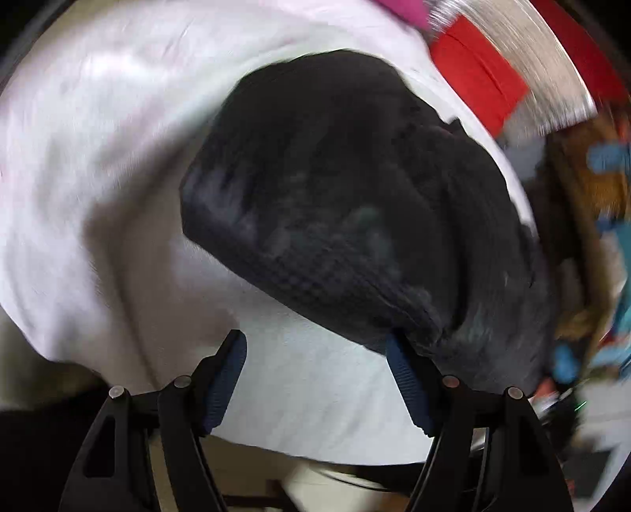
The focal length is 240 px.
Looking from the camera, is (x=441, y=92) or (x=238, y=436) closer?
(x=238, y=436)

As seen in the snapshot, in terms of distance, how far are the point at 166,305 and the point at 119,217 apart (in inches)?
2.09

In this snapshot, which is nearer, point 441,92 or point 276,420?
point 276,420

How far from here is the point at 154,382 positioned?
9.5cm

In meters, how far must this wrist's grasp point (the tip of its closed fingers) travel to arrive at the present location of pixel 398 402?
0.094

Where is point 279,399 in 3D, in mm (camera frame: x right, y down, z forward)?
(-20, 74, 124)

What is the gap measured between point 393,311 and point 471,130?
505 millimetres

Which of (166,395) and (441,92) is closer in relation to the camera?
(166,395)

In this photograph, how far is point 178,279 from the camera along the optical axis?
10.7 cm

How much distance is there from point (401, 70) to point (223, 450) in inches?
21.23

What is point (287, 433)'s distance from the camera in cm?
12.6

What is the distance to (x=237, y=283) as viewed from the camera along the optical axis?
120 mm

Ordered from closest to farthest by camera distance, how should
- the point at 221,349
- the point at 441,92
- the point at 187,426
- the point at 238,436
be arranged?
the point at 187,426 → the point at 221,349 → the point at 238,436 → the point at 441,92

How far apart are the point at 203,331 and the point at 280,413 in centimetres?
6.7

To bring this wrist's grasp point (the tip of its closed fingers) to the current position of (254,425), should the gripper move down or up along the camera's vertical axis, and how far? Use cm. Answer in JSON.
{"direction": "down", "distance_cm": 5.7}

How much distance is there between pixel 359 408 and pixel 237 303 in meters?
0.106

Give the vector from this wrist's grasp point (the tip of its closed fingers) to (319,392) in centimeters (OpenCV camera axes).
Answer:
(0.3, 3.9, 0.2)

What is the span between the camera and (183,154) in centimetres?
11.5

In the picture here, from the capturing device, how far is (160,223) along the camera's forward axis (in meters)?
0.107

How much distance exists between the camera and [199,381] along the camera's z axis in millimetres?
72

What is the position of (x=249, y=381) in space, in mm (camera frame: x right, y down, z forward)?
(-35, 59, 117)

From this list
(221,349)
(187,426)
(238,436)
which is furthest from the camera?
(238,436)

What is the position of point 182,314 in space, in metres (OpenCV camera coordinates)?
(-0.064, 0.022, 0.105)

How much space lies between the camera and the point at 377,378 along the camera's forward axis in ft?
0.485

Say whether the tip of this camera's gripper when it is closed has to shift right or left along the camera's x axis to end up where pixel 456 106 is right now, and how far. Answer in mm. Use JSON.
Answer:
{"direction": "right", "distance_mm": 318}

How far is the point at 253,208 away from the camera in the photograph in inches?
3.68
